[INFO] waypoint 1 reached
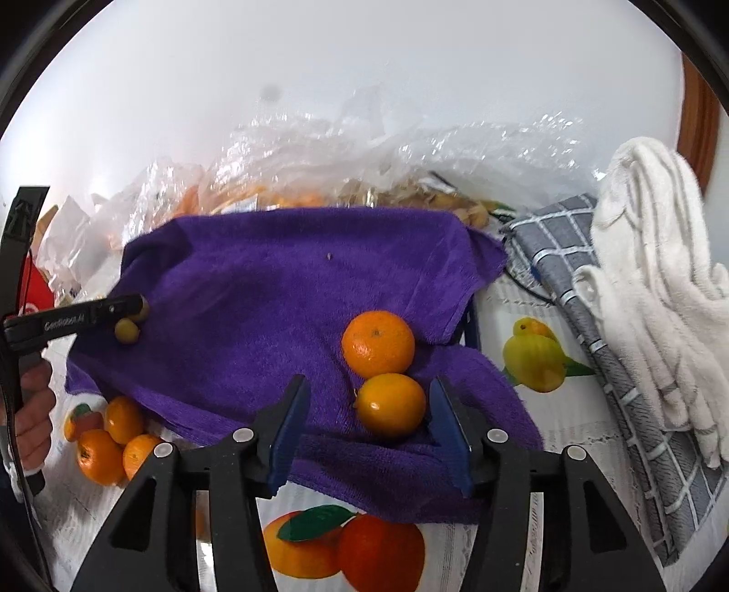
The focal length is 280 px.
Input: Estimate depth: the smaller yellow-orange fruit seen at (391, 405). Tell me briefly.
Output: I'd estimate 12.5 centimeters.
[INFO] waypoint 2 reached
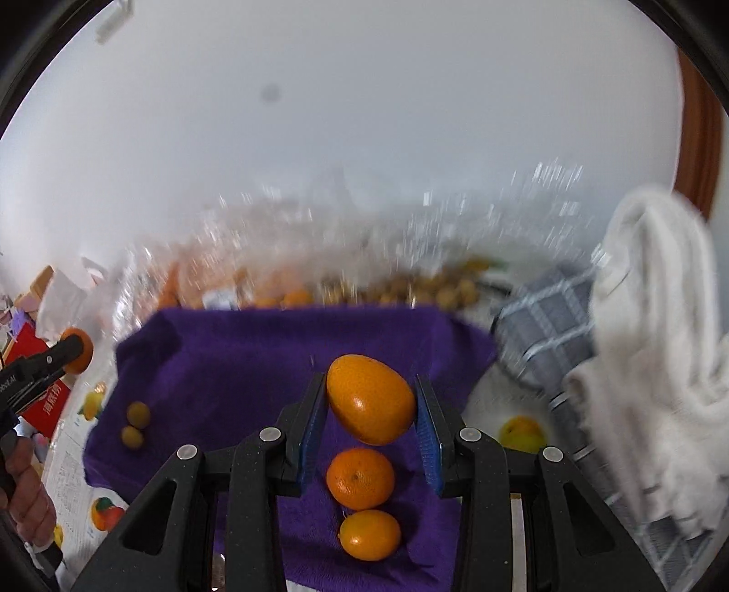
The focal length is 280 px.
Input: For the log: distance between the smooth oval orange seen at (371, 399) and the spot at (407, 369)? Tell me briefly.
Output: About 12.7 centimeters, straight-line.
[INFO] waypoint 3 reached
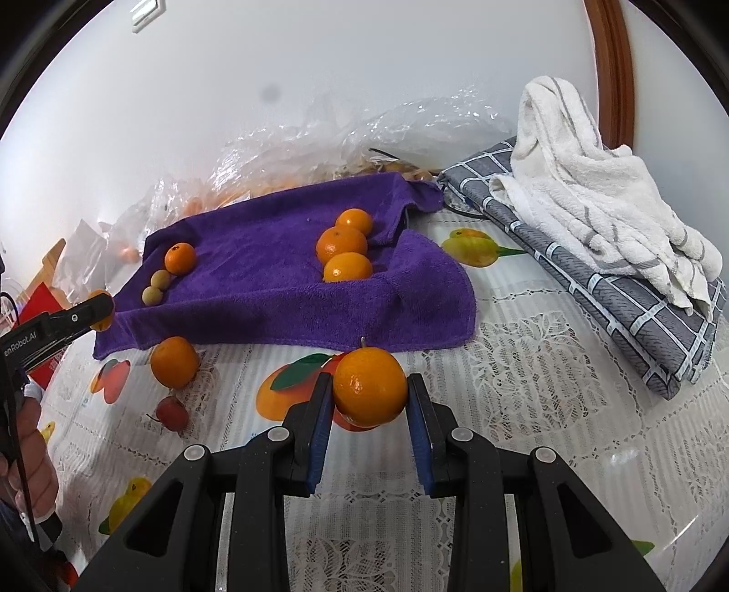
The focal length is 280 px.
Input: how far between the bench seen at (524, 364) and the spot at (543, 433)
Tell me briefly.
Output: 4.3 centimeters or so.
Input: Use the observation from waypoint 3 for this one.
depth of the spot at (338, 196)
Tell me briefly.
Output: 31.6 centimeters, roughly.
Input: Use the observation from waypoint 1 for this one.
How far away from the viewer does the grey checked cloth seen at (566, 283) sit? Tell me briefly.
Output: Roughly 17.0 centimeters.
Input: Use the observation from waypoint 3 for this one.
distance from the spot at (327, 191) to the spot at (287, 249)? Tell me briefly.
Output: Close to 10.0 centimeters.
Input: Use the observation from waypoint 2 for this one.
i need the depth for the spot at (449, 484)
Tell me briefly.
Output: About 6.2 centimeters.
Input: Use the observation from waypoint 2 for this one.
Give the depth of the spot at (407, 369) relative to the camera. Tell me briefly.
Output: 22.0 centimeters.
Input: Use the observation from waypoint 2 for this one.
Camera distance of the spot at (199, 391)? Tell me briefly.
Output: 22.8 centimeters.
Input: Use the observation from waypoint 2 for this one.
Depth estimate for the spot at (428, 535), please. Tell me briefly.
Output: Around 11.3 centimeters.
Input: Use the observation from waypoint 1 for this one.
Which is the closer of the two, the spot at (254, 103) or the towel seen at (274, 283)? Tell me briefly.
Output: The towel seen at (274, 283), I think.
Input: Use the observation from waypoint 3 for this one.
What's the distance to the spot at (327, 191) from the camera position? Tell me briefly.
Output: The spot at (327, 191) sits about 31.6 centimeters away.
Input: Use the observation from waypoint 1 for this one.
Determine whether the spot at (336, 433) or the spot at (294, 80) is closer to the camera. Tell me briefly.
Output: The spot at (336, 433) sits closer.
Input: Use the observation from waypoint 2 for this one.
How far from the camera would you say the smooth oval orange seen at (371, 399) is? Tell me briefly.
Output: Maybe 9.8 centimeters.
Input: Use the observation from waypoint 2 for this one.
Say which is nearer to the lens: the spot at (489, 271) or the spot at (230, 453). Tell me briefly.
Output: The spot at (230, 453).
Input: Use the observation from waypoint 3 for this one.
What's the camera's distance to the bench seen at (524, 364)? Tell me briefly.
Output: Roughly 14.2 centimeters from the viewpoint.
